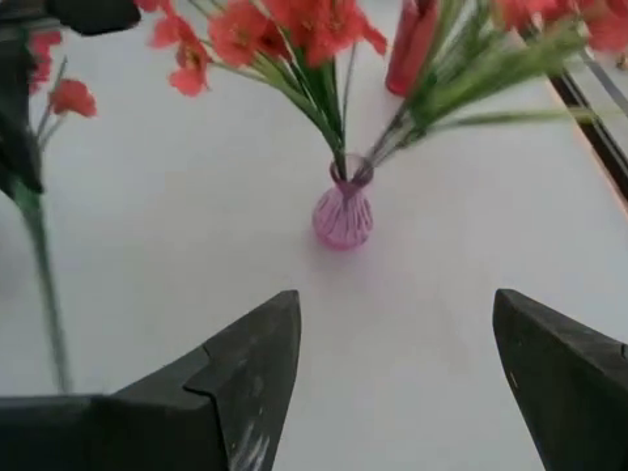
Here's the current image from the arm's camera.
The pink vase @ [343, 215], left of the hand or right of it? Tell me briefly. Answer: My answer: left.
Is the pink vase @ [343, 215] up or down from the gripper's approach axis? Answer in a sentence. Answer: The gripper should go down.
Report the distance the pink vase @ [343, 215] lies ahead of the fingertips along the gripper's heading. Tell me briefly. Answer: Looks like 0.289 m.
